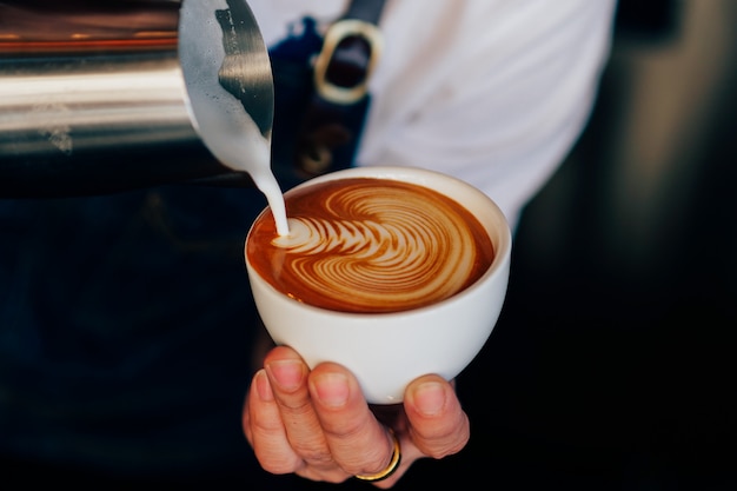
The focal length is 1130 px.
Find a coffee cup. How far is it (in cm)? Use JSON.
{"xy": [383, 273], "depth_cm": 43.9}
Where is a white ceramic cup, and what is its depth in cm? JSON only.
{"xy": [404, 330], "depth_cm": 39.8}
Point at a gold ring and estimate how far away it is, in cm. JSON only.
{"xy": [389, 466], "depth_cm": 49.1}
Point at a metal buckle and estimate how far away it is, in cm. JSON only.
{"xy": [330, 51], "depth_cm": 57.5}
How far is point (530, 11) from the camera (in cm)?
57.8
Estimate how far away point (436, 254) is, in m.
0.448
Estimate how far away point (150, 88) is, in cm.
37.4
